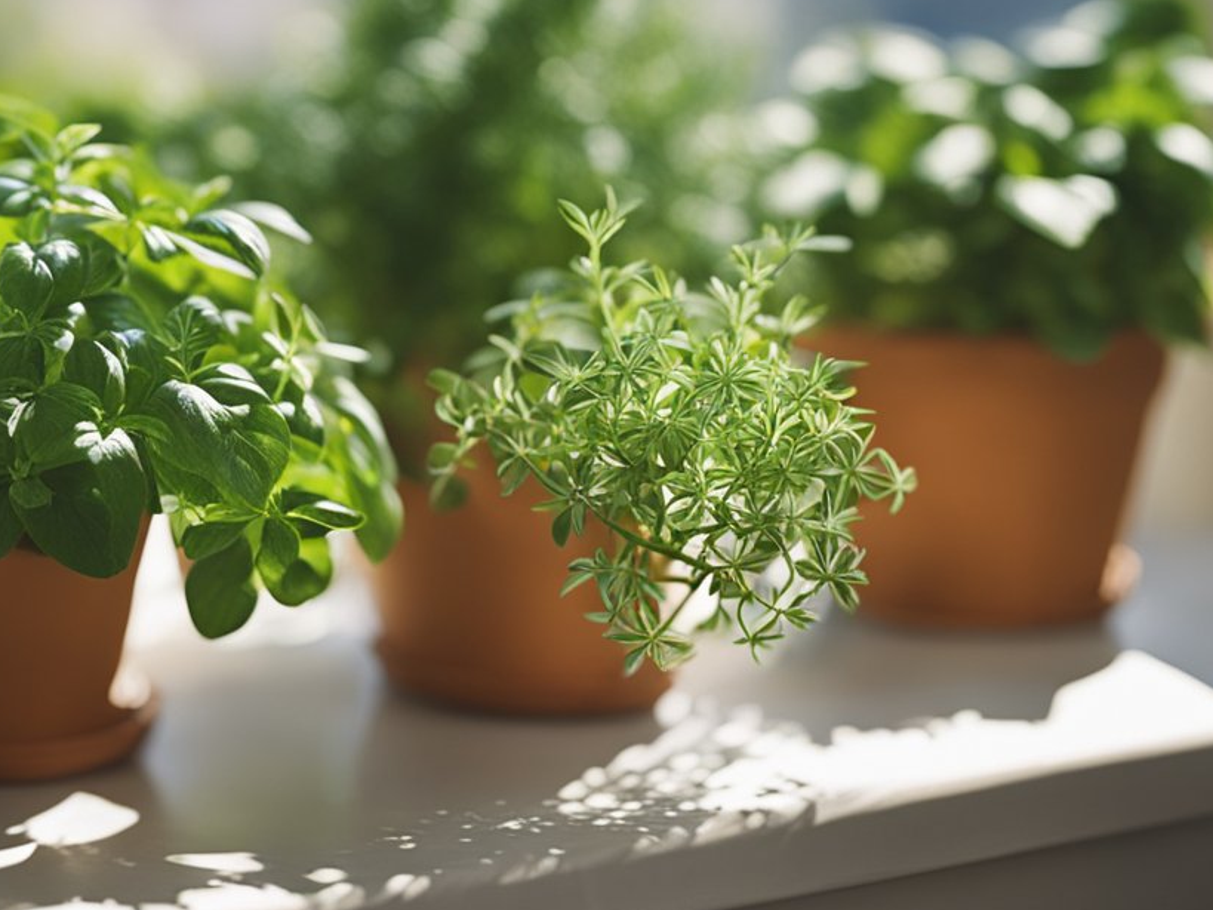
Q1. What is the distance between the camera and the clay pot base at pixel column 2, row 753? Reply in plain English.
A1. Looking through the camera, the clay pot base at pixel column 2, row 753 is about 0.952 meters away.

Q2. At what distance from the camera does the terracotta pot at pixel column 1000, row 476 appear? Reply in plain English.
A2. The depth at the terracotta pot at pixel column 1000, row 476 is 1.127 meters.

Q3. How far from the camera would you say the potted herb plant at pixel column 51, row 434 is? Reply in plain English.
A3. The distance between the lens and the potted herb plant at pixel column 51, row 434 is 0.849 meters.

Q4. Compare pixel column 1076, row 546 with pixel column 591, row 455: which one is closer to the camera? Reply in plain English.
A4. Of pixel column 1076, row 546 and pixel column 591, row 455, the camera is closer to pixel column 591, row 455.

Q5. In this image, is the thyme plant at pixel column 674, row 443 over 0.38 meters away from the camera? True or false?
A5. true

